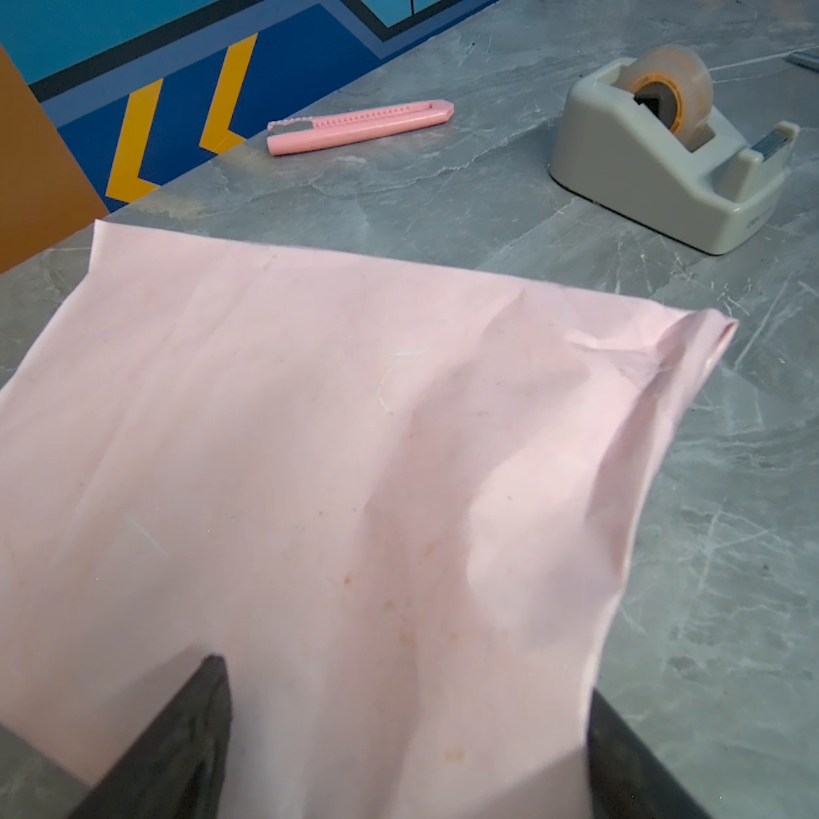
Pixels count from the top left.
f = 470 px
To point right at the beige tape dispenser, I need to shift 0.14 m to the right and 0.09 m up.
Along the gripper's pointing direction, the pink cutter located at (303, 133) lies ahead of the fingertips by 0.34 m.
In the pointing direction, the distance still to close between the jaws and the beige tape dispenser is 0.21 m.
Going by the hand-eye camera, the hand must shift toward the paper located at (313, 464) up.
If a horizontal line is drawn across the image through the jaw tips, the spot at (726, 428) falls above it.
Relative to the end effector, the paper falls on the left.
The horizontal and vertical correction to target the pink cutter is 0.06 m to the left and 0.10 m up.
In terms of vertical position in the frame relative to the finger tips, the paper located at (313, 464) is further up.
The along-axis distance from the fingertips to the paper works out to 0.04 m.
